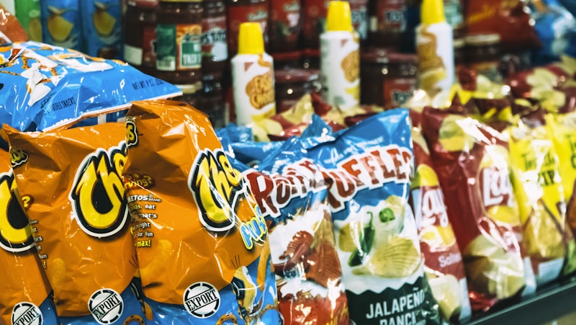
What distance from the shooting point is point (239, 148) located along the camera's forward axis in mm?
1400

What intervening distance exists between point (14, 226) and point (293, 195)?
1.31 feet

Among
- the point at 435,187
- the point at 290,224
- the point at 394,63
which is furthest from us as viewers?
the point at 394,63

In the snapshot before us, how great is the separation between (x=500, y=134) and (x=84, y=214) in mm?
848

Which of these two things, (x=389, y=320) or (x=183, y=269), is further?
(x=389, y=320)

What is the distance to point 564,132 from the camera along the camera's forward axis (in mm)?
1745

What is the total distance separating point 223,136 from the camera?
1.45m

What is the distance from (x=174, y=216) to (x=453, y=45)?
1177 mm

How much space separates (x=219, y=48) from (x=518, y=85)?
2.28 ft

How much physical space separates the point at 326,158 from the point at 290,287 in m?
0.23

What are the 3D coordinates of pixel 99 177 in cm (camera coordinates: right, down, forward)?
(-24, 2, 112)

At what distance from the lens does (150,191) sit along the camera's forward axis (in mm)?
1102

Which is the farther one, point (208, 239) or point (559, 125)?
point (559, 125)

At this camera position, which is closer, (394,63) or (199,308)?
(199,308)

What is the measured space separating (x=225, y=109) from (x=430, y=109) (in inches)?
16.5

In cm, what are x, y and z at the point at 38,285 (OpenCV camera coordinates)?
(-33, 16, 115)

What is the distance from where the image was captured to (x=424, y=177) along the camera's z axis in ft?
4.99

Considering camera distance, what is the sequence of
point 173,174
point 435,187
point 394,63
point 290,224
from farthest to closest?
point 394,63
point 435,187
point 290,224
point 173,174

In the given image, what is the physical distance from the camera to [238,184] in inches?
45.9

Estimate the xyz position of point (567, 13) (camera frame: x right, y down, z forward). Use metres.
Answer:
(0.75, -0.40, 2.33)

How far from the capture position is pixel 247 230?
113 centimetres

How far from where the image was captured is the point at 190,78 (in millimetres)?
1584

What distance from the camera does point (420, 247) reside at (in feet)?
4.88
